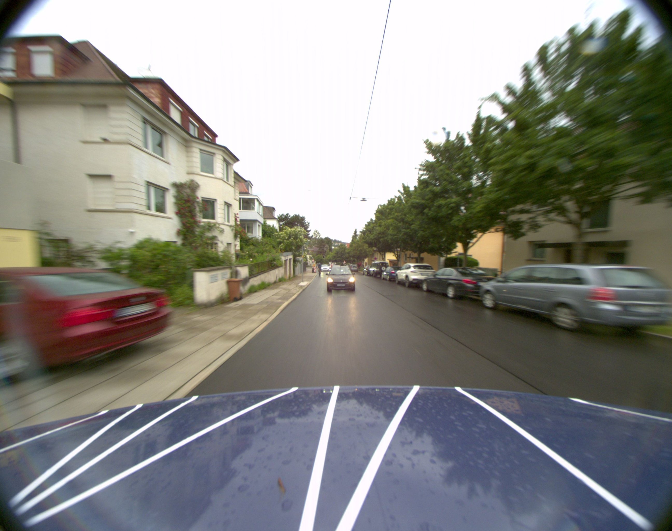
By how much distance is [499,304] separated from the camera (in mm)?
7835

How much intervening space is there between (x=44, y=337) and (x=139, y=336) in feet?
3.12

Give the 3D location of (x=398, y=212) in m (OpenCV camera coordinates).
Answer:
(5.58, -5.10, 21.72)

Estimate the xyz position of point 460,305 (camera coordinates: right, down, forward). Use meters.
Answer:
(5.26, 1.57, 10.06)

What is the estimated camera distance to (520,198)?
8291 mm

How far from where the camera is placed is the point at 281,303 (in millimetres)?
10073

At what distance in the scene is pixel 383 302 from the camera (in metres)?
10.5

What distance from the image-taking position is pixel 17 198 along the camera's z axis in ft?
19.0

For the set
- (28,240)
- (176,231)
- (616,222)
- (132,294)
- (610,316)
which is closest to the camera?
(132,294)

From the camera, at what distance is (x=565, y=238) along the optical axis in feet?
39.1

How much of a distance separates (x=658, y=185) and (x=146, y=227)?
1908 cm

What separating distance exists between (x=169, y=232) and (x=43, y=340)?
41.1 feet

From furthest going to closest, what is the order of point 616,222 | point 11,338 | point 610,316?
point 616,222
point 610,316
point 11,338

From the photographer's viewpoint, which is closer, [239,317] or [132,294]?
[132,294]

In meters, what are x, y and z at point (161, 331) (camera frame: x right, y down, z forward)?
(-3.02, 1.08, 4.06)

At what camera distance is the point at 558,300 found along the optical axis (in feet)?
18.9

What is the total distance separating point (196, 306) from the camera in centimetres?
805

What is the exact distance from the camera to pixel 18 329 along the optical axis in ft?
9.19

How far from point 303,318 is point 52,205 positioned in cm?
1294

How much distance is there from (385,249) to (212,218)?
25.2 meters

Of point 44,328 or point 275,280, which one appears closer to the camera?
point 44,328

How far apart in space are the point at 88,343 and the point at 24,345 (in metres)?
0.58

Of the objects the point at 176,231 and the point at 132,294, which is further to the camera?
the point at 176,231
